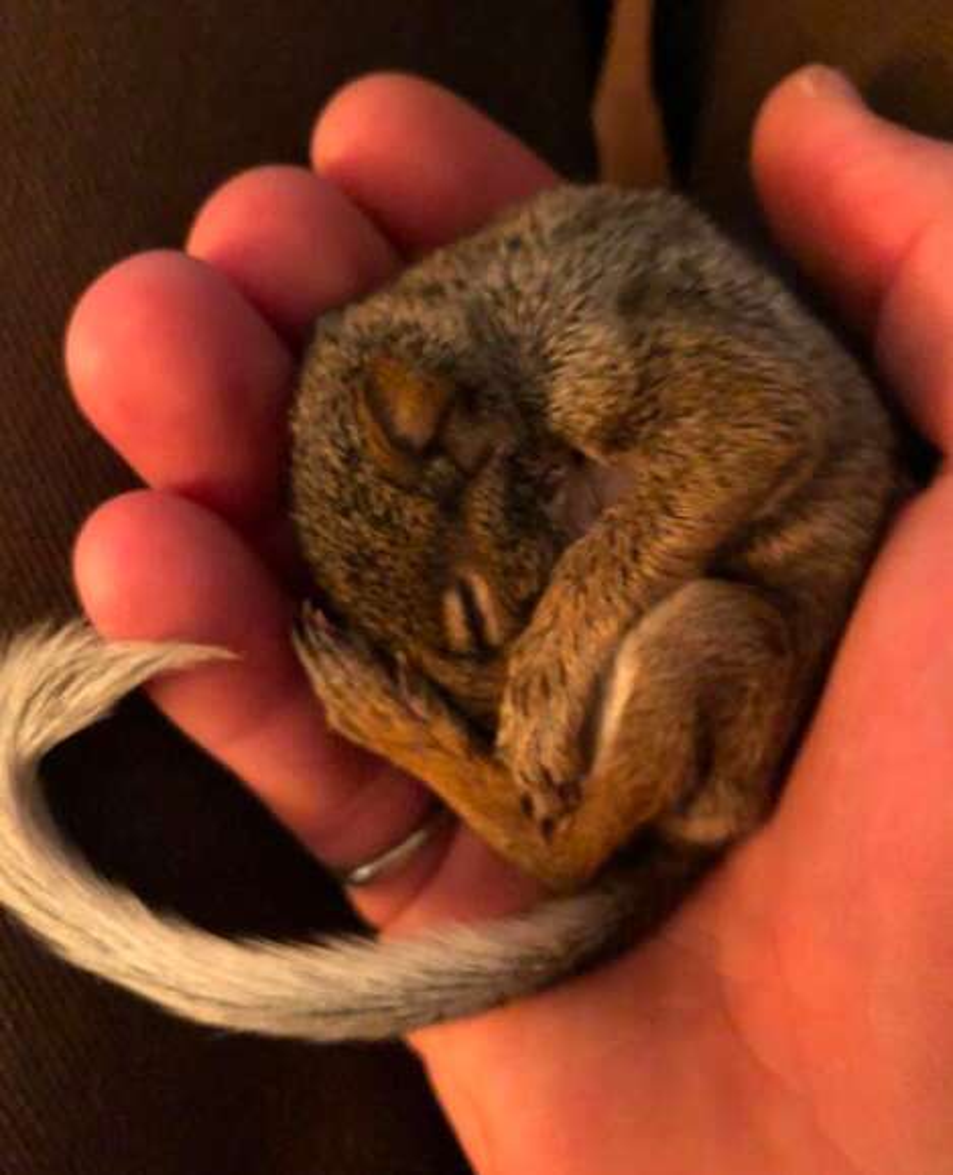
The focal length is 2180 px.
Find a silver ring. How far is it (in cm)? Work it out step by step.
Position in the image: (395, 852)
Opposite edges: (344, 885), (450, 814)
Size in the image = √((450 - 344)² + (885 - 814)²) = 128 px
Physical size ≈ 1.6 cm
Distance = focal length × physical size / size in the image = 2180 × 1.6 / 128 = 27.2 cm
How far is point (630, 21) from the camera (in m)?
0.365
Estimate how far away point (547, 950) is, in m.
0.247
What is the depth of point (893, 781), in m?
0.239
